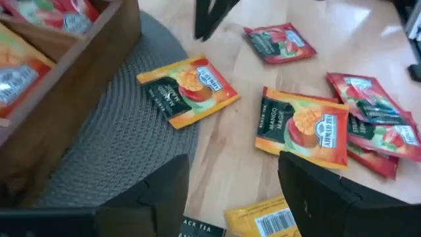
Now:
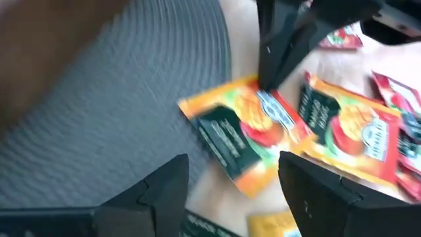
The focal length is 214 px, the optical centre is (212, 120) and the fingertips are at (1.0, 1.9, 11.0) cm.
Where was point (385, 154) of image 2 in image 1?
[335, 142]
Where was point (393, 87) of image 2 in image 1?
[348, 81]
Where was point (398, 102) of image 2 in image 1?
[353, 93]
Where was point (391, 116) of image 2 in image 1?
[340, 110]
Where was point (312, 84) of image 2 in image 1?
[270, 95]
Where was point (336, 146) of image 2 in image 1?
[293, 142]
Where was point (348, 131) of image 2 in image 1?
[302, 128]
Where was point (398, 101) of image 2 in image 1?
[353, 93]
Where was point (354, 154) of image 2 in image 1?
[309, 146]
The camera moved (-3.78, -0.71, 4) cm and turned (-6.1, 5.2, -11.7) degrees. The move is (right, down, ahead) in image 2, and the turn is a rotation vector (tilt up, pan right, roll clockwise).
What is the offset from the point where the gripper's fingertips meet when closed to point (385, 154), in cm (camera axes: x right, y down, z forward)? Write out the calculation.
In image 1: (335, 142)
Lens distortion: small
Corrected for the turn = (335, 142) rotated by (6.1, -5.2, 11.7) degrees = (305, 140)
Shift in x = 305 - 385 = -80 px
Pixels from centre = 305 - 212 = 93 px
Depth = (focal length * move right - pixels from centre * move ahead) / shift = (214 * (-3.78) - 93 * 4) / (-80) = (-808.92 - 372) / (-80) = -1180.92 / (-80) = 14.8 cm
Right of the camera = (x - centre x) * depth / focal length = (385 - 212) * 14.8 / 214 = 12.0 cm
Down from the camera = (y - centre y) * depth / focal length = (154 - 120) * 14.8 / 214 = 2.4 cm
From the fingertips = (right, down, depth) - fingertips = (12.0, 2.4, 14.8) - (1.0, 1.9, 11.0) = (11.0, 0.5, 3.8) cm
Would closing now pinch that exact spot? no
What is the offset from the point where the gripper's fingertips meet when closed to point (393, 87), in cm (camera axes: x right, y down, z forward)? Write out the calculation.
In image 1: (348, 81)
Lens distortion: small
Corrected for the turn = (348, 81) rotated by (6.1, -5.2, 11.7) degrees = (331, 86)
Shift in x = 331 - 393 = -62 px
Pixels from centre = 331 - 212 = 119 px
Depth = (focal length * move right - pixels from centre * move ahead) / shift = (214 * (-3.78) - 119 * 4) / (-62) = (-808.92 - 476) / (-62) = -1284.92 / (-62) = 20.7 cm
Right of the camera ~ 17.8 cm
Down from the camera ~ -3.3 cm
From the fingertips = (right, down, depth) - fingertips = (17.8, -3.3, 20.7) - (1.0, 1.9, 11.0) = (16.8, -5.2, 9.7) cm
Would closing now pinch that exact spot? no
